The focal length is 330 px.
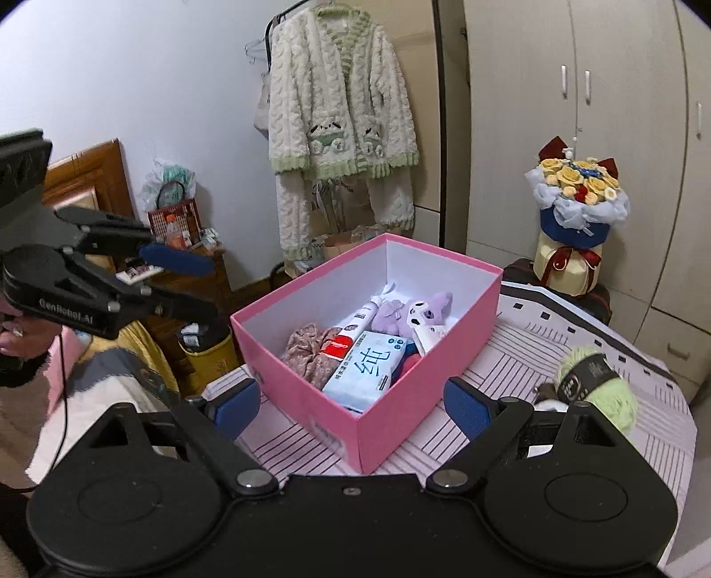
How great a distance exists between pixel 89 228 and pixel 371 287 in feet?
1.380

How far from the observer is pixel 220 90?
119.7 centimetres

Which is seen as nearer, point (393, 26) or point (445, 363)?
point (445, 363)

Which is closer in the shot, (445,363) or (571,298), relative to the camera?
(445,363)

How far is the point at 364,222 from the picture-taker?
4.940ft

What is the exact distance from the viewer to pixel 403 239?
49.6 cm

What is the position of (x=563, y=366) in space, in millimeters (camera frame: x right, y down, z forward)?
(249, 67, 329)

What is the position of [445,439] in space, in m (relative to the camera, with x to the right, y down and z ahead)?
(0.102, 0.143, 0.335)

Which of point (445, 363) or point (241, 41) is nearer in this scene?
point (445, 363)

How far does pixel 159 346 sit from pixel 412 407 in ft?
3.937

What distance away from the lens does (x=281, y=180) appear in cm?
105.3

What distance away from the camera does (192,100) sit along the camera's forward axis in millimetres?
1144

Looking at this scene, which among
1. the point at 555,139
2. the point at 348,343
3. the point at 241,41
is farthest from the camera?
the point at 241,41

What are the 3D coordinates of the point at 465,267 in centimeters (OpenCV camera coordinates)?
(15.7, -5.7, 43.9)

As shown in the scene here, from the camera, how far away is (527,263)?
909mm

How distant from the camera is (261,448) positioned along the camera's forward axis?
1.107ft

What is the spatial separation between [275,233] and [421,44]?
1.199 m

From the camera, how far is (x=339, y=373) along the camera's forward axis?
15.47 inches

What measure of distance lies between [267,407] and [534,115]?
3.289ft

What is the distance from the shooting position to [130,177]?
1.148m

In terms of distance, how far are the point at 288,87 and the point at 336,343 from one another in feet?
2.813

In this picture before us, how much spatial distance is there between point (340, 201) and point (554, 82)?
115.7 centimetres

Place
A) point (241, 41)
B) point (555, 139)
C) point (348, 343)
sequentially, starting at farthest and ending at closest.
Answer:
1. point (241, 41)
2. point (555, 139)
3. point (348, 343)
